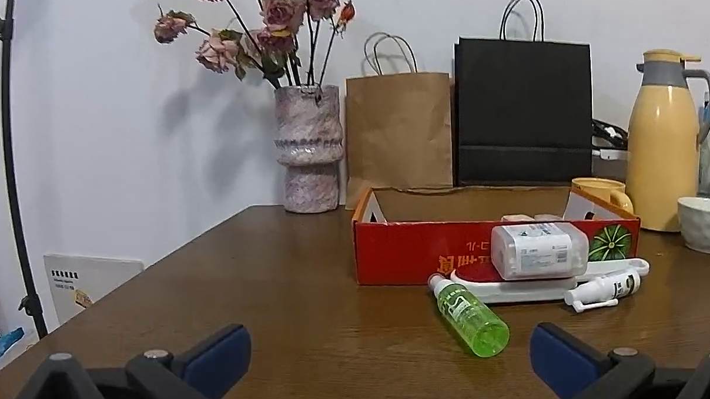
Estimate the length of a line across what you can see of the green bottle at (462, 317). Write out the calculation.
Real size ≈ 3.2 cm
Edges: (452, 328), (479, 300)
Apparent size = √((479 − 452)² + (328 − 300)²) = 39 px
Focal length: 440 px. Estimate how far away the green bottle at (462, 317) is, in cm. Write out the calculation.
Depth = focal length × real size / apparent size = 440 × 3.2 / 39 = 36.1 cm
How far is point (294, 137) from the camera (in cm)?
77.2
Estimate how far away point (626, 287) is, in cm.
39.7
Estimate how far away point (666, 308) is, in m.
0.373
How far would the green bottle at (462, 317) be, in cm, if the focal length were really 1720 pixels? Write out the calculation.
Depth = focal length × real size / apparent size = 1720 × 3.2 / 39 = 141.1 cm
